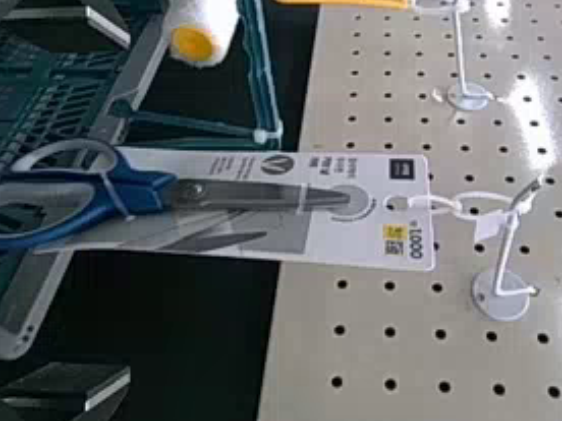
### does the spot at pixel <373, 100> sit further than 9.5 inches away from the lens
yes

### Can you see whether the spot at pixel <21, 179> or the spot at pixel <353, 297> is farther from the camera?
The spot at pixel <353, 297> is farther.

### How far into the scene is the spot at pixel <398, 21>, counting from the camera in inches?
It's roughly 16.5 inches from the lens.

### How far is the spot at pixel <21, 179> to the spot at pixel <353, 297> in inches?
Best guess: 7.1 inches.

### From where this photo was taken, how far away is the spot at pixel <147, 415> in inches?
Looks like 9.8 inches.

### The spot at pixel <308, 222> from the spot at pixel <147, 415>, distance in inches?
Just about 5.8 inches.

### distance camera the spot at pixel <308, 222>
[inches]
That's 7.5 inches.

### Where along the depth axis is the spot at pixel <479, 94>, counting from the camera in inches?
The spot at pixel <479, 94> sits about 13.5 inches away.

